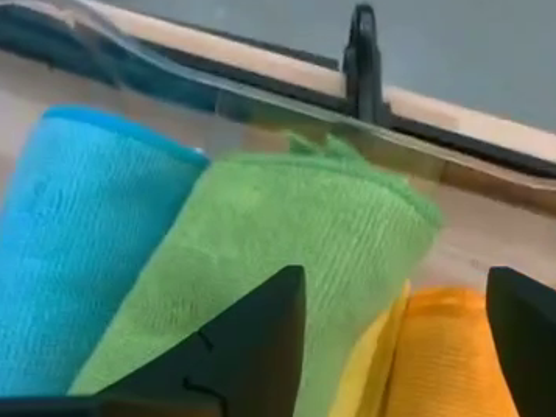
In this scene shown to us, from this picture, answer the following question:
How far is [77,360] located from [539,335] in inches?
5.70

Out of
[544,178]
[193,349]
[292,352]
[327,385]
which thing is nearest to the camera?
[193,349]

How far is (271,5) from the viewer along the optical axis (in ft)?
4.012

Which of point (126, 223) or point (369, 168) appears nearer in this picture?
point (369, 168)

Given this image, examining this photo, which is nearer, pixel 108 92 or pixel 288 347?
pixel 288 347

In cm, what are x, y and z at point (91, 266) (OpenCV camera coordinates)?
(-6.0, 1.9, 17.8)

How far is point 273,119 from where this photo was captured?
25.7 centimetres

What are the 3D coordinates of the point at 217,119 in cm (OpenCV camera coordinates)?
(-3.0, -4.6, 26.8)

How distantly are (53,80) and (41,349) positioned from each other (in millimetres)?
161

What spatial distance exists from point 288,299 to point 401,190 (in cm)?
7.3

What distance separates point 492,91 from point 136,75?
41.54 inches

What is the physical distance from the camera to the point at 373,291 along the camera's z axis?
147 millimetres

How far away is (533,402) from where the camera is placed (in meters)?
0.081

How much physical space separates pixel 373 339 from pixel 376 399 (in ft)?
0.067

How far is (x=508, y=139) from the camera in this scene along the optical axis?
9.45 inches

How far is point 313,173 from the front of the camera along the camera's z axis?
15.3 centimetres

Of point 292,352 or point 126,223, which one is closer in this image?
point 292,352

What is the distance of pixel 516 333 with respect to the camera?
85 mm

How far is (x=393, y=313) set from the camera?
0.189 meters

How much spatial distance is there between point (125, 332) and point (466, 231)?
165 millimetres

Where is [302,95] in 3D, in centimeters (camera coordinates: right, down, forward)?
(1.3, -5.5, 25.0)

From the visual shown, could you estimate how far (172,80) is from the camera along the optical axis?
264 mm

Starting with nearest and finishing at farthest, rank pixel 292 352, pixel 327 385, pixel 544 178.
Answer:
pixel 292 352
pixel 327 385
pixel 544 178
